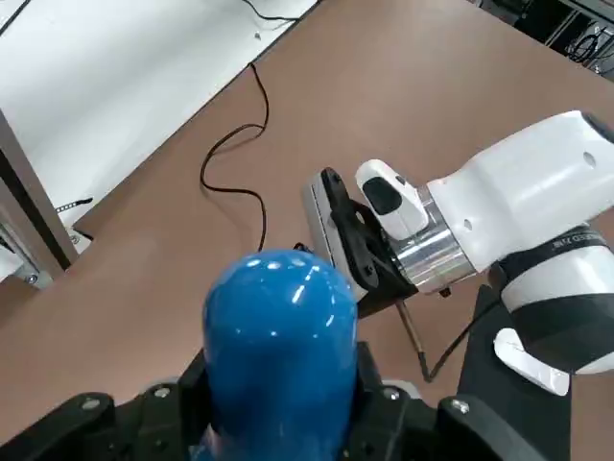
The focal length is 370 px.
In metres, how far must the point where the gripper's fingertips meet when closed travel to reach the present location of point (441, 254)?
0.18

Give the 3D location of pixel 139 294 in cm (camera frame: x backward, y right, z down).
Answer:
(-43.1, -19.6, 6.8)

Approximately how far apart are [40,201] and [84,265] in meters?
0.13

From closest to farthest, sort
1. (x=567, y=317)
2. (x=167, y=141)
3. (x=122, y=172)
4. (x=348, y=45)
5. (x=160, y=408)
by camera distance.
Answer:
(x=160, y=408) < (x=567, y=317) < (x=122, y=172) < (x=167, y=141) < (x=348, y=45)

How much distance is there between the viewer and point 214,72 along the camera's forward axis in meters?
0.66

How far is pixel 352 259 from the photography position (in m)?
0.25

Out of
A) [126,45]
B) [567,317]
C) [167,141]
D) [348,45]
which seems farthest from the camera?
[348,45]

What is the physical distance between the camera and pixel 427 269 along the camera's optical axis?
29.6 centimetres

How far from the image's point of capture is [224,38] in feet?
2.37

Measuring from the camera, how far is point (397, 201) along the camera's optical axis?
28.5 cm

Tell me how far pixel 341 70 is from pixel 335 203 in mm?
578

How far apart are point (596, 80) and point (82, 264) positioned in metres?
1.34

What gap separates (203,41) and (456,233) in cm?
63.8

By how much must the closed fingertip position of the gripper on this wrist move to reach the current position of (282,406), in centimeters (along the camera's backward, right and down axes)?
(4.5, 0.0, 0.0)

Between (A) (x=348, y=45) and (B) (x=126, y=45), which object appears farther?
(A) (x=348, y=45)

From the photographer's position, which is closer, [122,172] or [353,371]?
[353,371]

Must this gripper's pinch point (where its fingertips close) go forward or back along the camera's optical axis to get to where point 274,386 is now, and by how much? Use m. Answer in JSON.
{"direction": "back", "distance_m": 0.047}

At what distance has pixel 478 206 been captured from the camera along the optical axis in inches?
10.87

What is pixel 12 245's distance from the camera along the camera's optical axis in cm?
35.2

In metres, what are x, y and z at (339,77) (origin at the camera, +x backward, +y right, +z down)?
(-0.747, 0.061, -0.319)

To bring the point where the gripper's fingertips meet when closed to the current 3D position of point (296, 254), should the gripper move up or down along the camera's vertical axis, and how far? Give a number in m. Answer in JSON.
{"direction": "up", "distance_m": 0.044}

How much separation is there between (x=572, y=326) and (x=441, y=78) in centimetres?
72.1

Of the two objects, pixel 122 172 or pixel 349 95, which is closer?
pixel 122 172

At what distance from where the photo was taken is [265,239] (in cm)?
51.2

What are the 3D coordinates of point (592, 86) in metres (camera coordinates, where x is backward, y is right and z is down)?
(-1.029, 0.791, -0.415)

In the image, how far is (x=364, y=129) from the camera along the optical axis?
2.244ft

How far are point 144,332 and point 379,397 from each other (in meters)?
0.37
